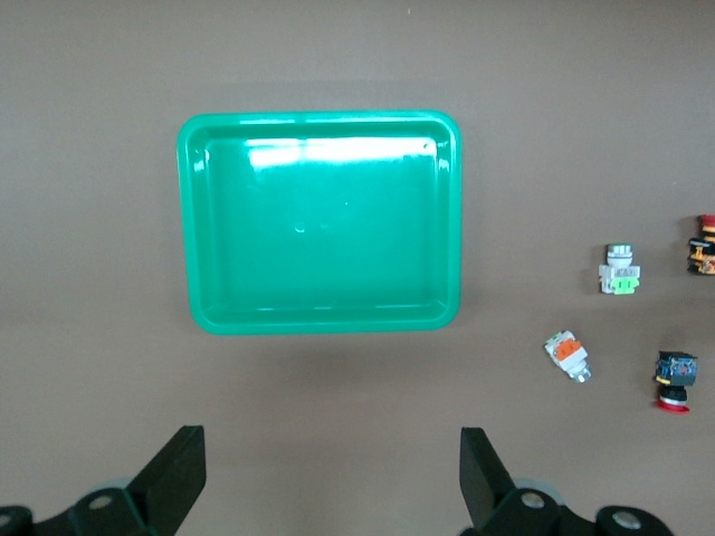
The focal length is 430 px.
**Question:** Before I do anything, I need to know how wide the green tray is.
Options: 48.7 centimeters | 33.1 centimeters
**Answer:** 33.1 centimeters

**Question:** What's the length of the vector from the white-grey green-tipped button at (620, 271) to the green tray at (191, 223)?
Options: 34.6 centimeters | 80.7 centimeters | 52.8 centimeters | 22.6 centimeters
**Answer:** 52.8 centimeters

